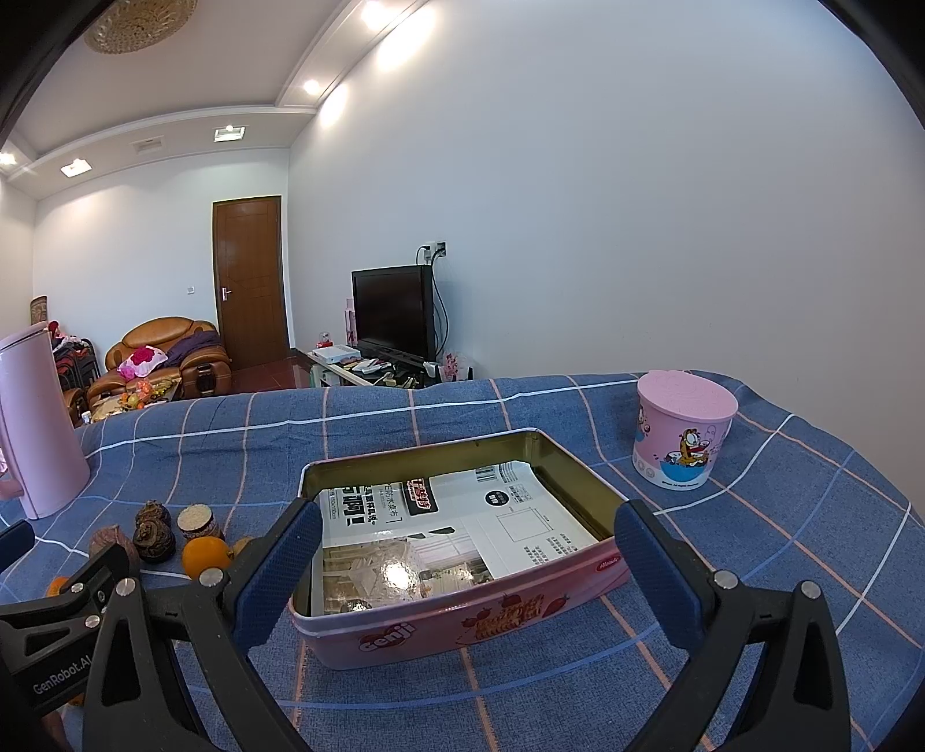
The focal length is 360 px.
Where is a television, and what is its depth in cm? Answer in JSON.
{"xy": [393, 301], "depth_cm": 173.2}
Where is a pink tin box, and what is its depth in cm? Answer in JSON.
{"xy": [560, 578], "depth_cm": 16.2}
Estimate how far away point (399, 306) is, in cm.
169.3
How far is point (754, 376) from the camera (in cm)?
72.8
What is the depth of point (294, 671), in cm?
13.1
